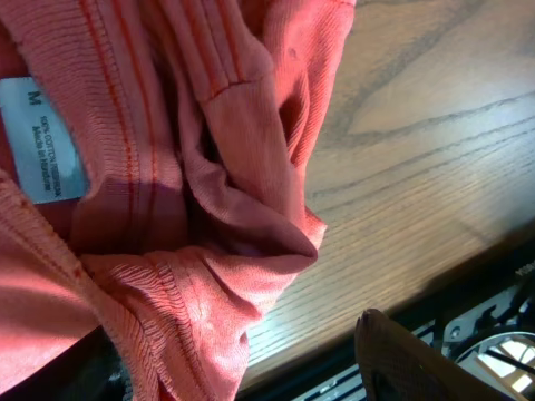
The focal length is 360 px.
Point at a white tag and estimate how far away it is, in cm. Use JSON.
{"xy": [49, 166], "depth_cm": 9.6}
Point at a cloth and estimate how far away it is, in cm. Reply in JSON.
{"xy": [185, 82], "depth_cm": 9.1}
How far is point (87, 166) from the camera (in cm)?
9.6
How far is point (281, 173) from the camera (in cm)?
9.7
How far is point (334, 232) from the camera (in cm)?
21.3
